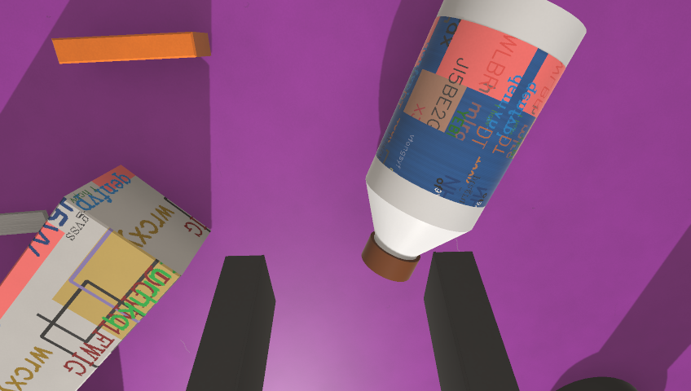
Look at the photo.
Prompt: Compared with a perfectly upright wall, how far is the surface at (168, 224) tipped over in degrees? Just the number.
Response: 0

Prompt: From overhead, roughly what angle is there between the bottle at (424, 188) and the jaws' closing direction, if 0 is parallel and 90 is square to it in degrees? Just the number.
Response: 67

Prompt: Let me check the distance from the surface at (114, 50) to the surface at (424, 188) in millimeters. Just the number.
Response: 154

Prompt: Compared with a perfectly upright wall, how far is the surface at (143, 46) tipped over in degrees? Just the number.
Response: 90

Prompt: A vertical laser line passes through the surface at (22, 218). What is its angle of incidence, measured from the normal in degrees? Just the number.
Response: 0

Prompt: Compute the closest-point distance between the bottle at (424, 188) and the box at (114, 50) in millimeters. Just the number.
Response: 96

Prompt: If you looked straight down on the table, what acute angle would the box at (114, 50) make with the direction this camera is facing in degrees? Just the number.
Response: 88

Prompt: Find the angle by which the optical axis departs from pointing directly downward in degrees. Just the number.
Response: 22

